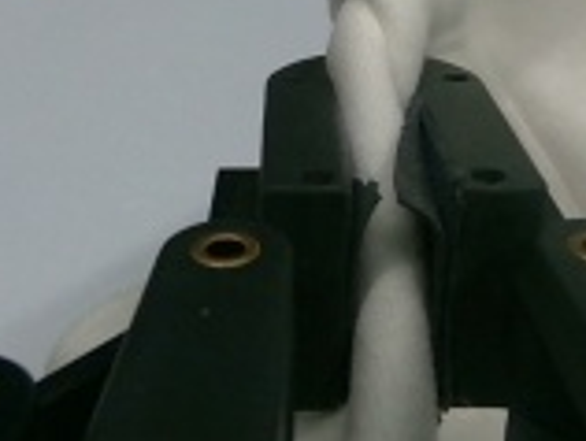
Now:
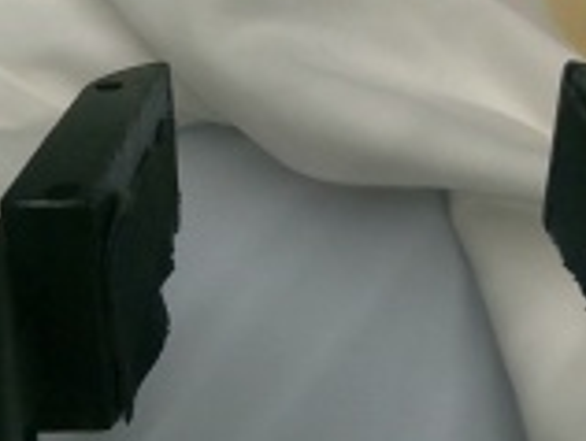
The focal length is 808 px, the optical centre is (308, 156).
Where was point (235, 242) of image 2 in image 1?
hidden
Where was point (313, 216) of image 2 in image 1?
out of view
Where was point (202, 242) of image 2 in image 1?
hidden
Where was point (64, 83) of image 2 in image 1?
hidden
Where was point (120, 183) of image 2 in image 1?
on the gripper
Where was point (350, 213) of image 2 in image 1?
out of view
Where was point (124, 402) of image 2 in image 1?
on the gripper
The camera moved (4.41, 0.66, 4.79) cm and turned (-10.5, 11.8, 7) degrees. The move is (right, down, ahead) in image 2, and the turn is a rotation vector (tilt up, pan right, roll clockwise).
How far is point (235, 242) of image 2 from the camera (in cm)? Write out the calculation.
Match in image 1: hidden, so can't triangulate
Estimated depth ≈ 16.8 cm
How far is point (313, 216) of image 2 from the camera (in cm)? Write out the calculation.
Match in image 1: out of view, so can't triangulate
Estimated depth ≈ 17.3 cm
